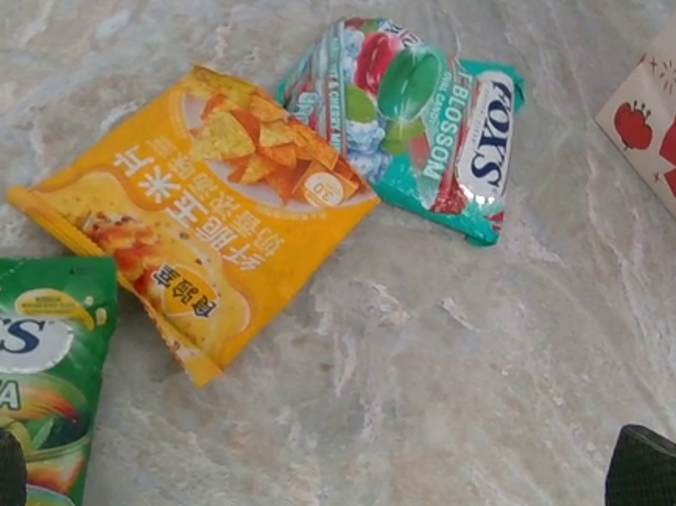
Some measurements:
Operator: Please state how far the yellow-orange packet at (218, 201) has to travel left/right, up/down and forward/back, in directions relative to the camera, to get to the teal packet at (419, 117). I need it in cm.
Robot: Right 10.8 centimeters / up 5.1 centimeters / forward 4.2 centimeters
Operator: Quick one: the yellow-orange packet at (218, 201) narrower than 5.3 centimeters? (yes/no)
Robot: No
